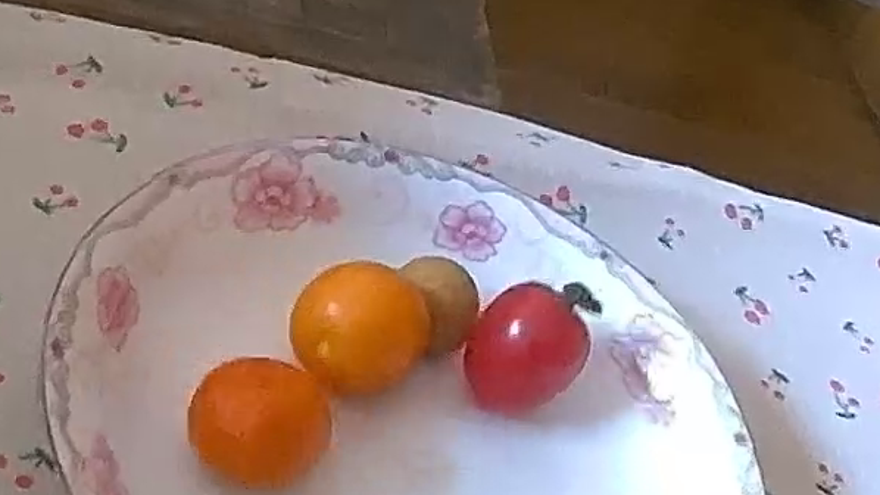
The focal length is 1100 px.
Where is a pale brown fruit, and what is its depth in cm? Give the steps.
Location: (452, 301)
Edge pixels: (430, 256), (460, 345)
Span in pixels = sqrt((460 - 430)**2 + (345 - 256)**2) = 94 px
Real span ~ 2.6 cm
Depth = focal length * real span / span in pixels = 1100 * 2.6 / 94 = 30.4 cm
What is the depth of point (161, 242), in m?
0.283
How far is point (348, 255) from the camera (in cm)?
31.8
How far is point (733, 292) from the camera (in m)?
0.381
